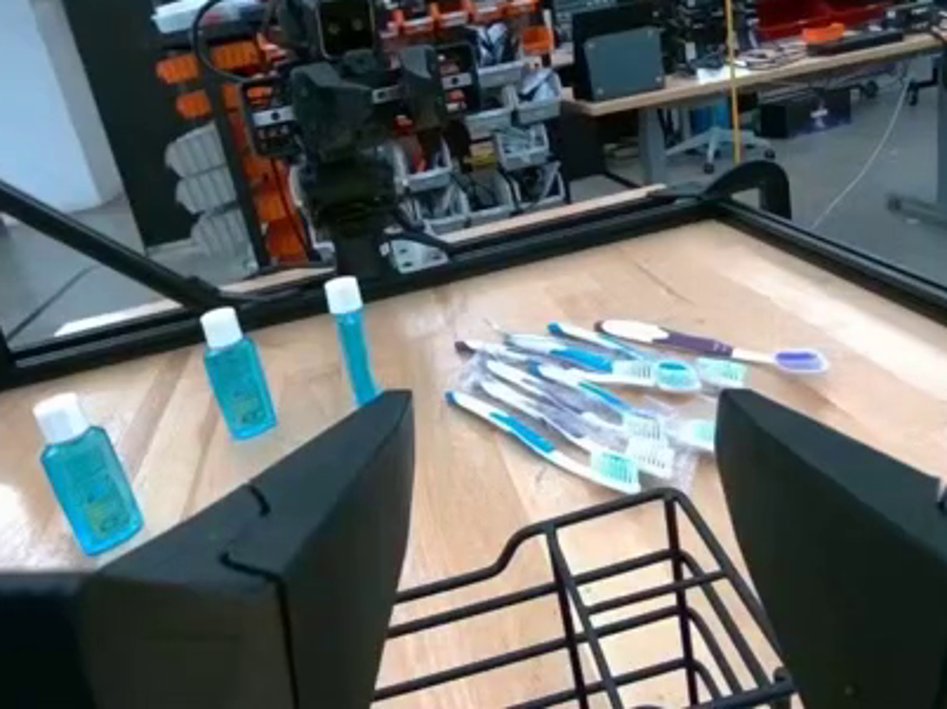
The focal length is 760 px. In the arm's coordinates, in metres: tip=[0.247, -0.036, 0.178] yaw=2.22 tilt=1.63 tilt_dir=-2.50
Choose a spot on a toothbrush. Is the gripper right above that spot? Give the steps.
Toothbrush: pixel (611, 472)
Where the gripper would land: below the picture
Error right in the picture ≈ 0.019 m
Error up in the picture ≈ 0.254 m
Picture right, in the arm's axes = (cos(yaw), sin(yaw)) = (cos(2.22), sin(2.22)) = (-0.605, 0.797)
Picture up, in the arm's axes = (-sin(yaw), cos(yaw)) = (-0.797, -0.605)
Move = error right * picture right + error up * picture up = 0.019 * (-0.605, 0.797) + 0.254 * (-0.797, -0.605) = (-0.214, -0.139) m
New position = tip + move = (0.247, -0.036) + (-0.214, -0.139) = (0.033, -0.175) m
Length of the move = sqrt((-0.214)^2 + (-0.139)^2) = 0.255 m
Lined up (within 0.02 m)? 0.255 >= 0.02, so no
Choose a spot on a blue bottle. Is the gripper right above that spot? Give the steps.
Blue bottle: pixel (88, 474)
Where the gripper would land: below the picture
Error right in the picture ≈ -0.264 m
Error up in the picture ≈ 0.271 m
Picture right, in the arm's axes = (cos(yaw), sin(yaw)) = (cos(2.22), sin(2.22)) = (-0.605, 0.797)
Picture up, in the arm's axes = (-sin(yaw), cos(yaw)) = (-0.797, -0.605)
Move = error right * picture right + error up * picture up = -0.264 * (-0.605, 0.797) + 0.271 * (-0.797, -0.605) = (-0.056, -0.374) m
New position = tip + move = (0.247, -0.036) + (-0.056, -0.374) = (0.191, -0.410) m
Length of the move = sqrt((-0.056)^2 + (-0.374)^2) = 0.378 m
Lined up (within 0.02 m)? 0.378 >= 0.02, so no
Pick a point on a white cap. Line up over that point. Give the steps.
White cap: pixel (60, 415)
Where the gripper would land: below the picture
Error right in the picture ≈ -0.268 m
Error up in the picture ≈ 0.272 m
Picture right, in the arm's axes = (cos(yaw), sin(yaw)) = (cos(2.22), sin(2.22)) = (-0.605, 0.797)
Picture up, in the arm's axes = (-sin(yaw), cos(yaw)) = (-0.797, -0.605)
Move = error right * picture right + error up * picture up = -0.268 * (-0.605, 0.797) + 0.272 * (-0.797, -0.605) = (-0.055, -0.378) m
New position = tip + move = (0.247, -0.036) + (-0.055, -0.378) = (0.192, -0.414) m
Length of the move = sqrt((-0.055)^2 + (-0.378)^2) = 0.382 m
Lined up before moving (within 0.02 m)? 0.382 >= 0.02, so no
